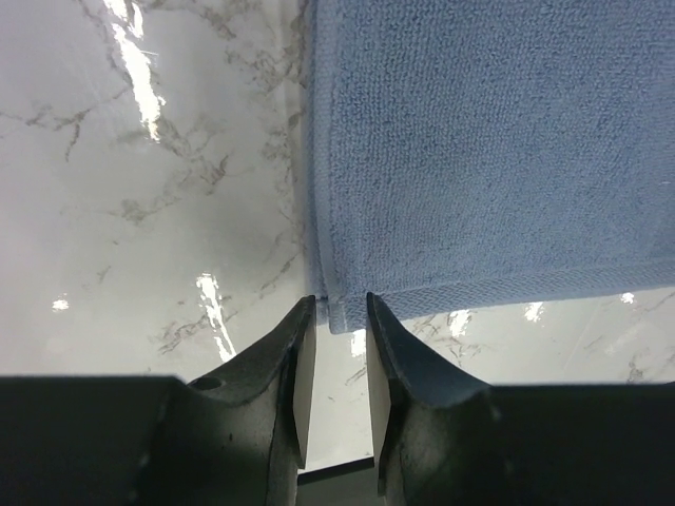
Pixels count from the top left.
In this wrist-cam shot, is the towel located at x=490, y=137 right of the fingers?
Yes.
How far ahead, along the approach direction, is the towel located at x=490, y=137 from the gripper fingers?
About 35 mm.
